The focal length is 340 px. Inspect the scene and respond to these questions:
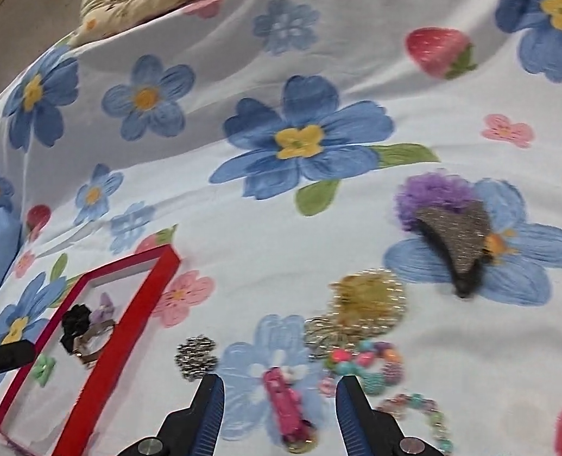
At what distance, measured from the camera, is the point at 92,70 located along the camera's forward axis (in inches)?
20.57

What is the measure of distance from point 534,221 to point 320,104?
1.232 feet

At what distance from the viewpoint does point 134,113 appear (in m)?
0.558

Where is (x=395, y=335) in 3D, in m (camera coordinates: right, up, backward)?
(0.078, -0.071, -0.210)

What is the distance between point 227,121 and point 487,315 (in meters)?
0.495

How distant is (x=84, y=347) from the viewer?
325mm

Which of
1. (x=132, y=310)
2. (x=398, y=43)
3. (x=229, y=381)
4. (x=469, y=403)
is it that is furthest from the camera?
(x=398, y=43)

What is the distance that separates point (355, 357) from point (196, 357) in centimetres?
13.6

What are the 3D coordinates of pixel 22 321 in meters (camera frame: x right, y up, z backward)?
(-0.482, -0.145, -0.468)

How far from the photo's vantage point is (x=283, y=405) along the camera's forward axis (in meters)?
0.192

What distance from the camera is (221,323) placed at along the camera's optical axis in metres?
0.283

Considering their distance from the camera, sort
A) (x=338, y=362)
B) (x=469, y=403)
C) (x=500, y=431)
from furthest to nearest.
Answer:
(x=338, y=362) > (x=469, y=403) > (x=500, y=431)

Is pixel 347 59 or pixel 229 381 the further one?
pixel 347 59

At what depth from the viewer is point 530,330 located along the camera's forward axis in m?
0.169

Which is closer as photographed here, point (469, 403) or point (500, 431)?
point (500, 431)

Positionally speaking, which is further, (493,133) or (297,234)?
(493,133)

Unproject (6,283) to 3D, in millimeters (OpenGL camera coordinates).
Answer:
(-658, -92, -596)

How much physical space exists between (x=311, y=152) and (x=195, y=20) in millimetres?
320

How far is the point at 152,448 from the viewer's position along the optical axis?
64mm

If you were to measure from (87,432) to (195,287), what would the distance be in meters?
0.186

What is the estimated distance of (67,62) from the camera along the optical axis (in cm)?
51.2

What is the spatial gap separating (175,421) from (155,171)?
571 mm

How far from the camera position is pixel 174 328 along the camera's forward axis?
0.302m
